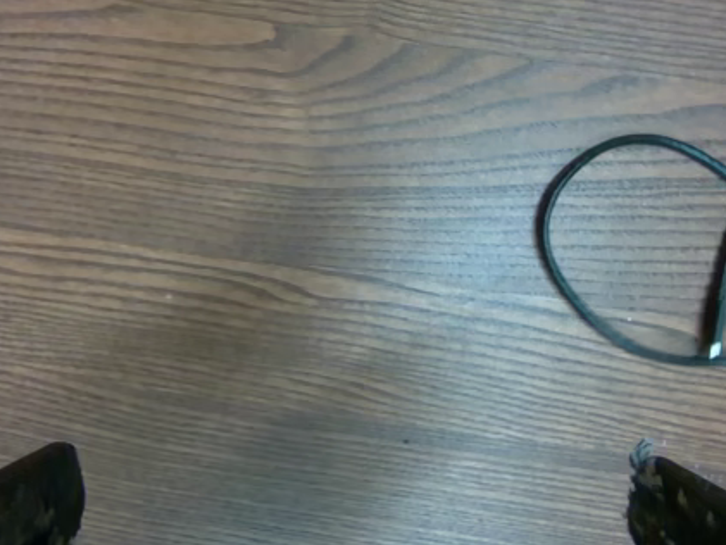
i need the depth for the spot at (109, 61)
28.9 cm

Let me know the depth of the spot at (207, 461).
28.2 cm

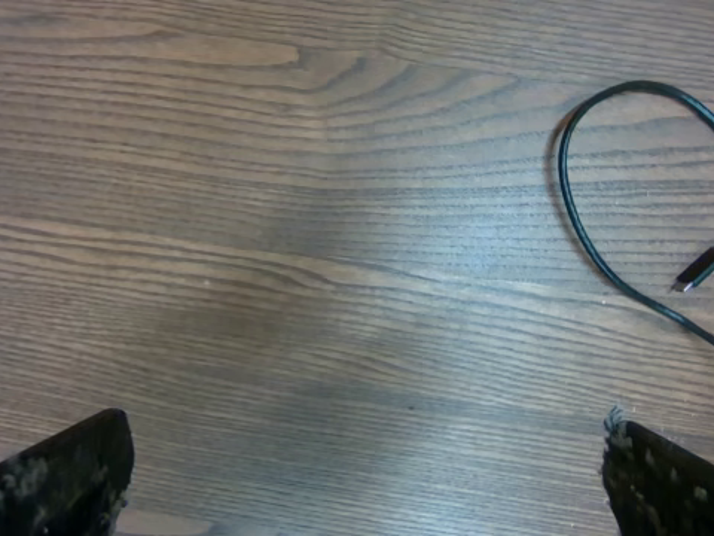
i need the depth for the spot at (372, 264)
28.3 cm

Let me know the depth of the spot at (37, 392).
29.3 cm

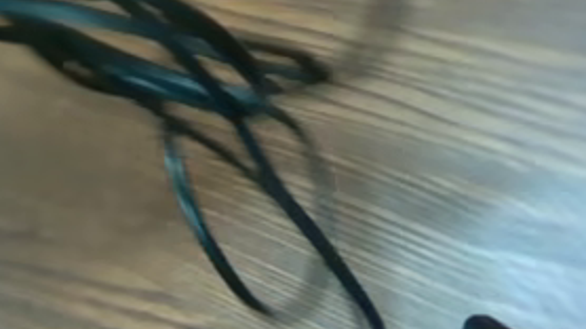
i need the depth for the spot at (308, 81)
35.3 cm

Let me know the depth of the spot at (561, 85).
31.0 cm

